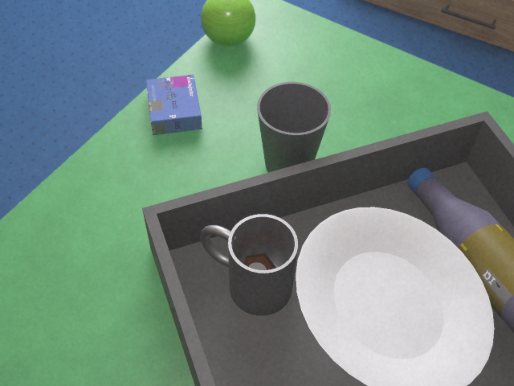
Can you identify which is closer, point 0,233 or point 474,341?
point 474,341

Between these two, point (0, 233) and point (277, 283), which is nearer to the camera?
point (277, 283)

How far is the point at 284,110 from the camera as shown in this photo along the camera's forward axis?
75.2 centimetres

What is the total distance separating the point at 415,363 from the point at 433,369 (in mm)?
16

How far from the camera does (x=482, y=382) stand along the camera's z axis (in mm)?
619

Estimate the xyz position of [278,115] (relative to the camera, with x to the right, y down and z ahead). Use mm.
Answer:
(25, -90, 753)

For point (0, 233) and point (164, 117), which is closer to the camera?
point (0, 233)

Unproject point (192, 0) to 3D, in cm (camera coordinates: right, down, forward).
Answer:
(-19.8, -59.0, 199.6)

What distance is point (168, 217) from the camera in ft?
2.143

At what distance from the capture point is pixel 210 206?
0.664m

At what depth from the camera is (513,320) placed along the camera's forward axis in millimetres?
596

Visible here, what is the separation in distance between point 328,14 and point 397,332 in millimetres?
1533

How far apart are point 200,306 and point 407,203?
265mm

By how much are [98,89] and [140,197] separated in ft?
3.568

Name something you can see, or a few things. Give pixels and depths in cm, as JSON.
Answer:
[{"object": "plate", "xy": [393, 300], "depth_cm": 60.7}, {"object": "bottle", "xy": [472, 239], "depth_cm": 64.4}]

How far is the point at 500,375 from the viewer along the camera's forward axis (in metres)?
0.623

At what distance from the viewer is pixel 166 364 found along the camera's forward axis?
62.6cm

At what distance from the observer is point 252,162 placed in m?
0.780
